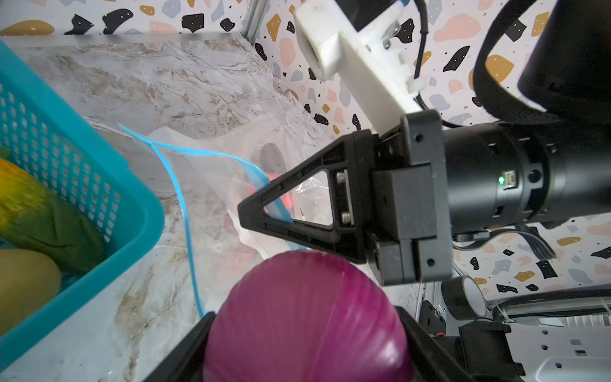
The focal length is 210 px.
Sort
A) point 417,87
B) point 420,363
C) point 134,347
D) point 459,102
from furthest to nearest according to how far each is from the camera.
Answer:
point 459,102
point 134,347
point 417,87
point 420,363

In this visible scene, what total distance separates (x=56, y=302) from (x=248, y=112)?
38.5 centimetres

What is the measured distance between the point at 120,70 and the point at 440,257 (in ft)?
1.504

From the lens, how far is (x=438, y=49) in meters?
0.442

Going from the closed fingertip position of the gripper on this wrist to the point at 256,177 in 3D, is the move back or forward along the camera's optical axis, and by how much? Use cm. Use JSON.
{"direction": "forward", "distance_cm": 4.3}

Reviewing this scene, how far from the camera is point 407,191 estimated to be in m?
0.085

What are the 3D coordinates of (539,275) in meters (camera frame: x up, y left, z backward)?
(-0.173, -0.602, -0.542)

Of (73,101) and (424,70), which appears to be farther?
(424,70)

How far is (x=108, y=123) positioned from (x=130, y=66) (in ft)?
0.377

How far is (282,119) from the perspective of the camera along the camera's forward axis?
0.486 meters

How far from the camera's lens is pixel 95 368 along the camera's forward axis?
0.191m

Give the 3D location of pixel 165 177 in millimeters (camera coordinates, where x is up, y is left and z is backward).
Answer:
(31, 187, -294)

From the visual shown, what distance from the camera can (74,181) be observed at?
0.624 feet

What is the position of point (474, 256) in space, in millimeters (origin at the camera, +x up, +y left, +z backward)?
(-143, -484, -601)

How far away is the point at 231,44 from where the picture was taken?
50.3 cm

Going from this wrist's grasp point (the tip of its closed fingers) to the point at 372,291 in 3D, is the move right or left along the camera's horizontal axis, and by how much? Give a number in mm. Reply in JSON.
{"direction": "right", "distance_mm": 24}

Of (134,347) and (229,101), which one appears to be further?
(229,101)

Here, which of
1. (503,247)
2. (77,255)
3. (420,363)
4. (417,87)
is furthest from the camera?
(503,247)

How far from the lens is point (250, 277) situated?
77 millimetres

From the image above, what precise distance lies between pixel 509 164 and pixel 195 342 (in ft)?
0.504

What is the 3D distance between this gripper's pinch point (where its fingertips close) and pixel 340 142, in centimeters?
8.3

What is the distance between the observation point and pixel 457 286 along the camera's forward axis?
1.655 ft

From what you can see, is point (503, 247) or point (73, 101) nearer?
point (73, 101)

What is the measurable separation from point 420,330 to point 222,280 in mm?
253

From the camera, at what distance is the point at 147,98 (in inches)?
13.00

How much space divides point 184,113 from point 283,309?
1.257 ft

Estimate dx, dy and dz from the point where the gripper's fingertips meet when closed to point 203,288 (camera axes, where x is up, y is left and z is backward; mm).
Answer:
(-48, 119, -168)
